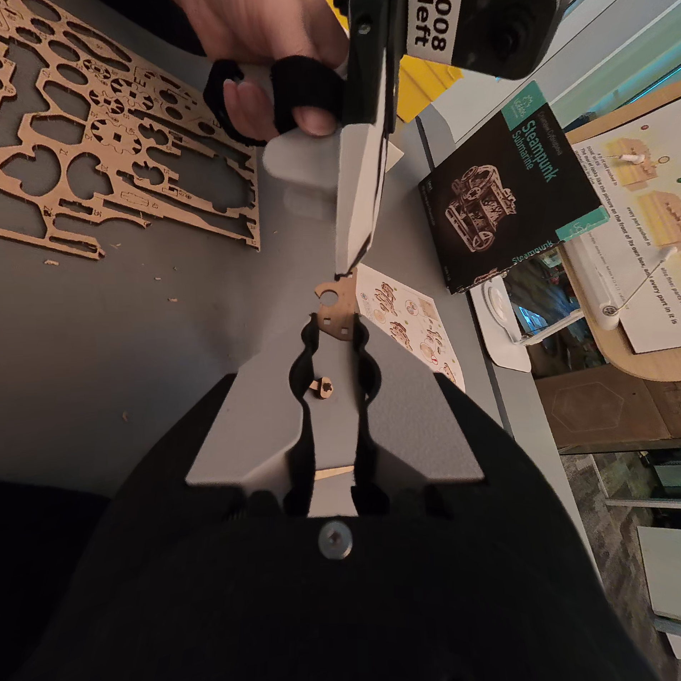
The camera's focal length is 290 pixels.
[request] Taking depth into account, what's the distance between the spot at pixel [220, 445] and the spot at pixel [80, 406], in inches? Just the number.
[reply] 3.8
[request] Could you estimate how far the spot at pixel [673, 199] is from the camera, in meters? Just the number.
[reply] 0.316
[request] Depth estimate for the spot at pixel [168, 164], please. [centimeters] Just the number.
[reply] 18.9
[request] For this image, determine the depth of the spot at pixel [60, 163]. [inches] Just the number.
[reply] 5.7
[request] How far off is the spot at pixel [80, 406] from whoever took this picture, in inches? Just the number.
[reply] 4.8
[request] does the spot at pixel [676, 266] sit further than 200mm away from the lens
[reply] Yes.
